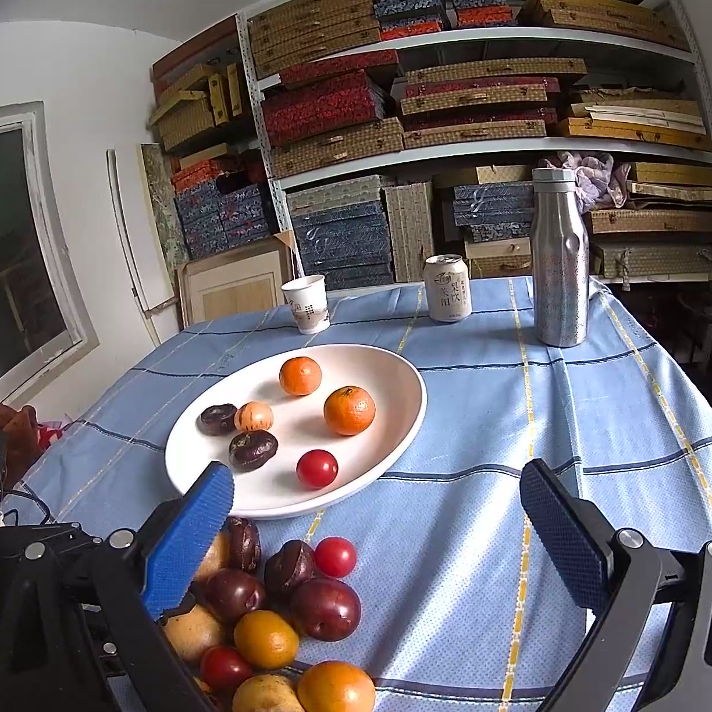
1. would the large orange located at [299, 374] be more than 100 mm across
Nope
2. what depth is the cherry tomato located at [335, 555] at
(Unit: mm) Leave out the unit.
198
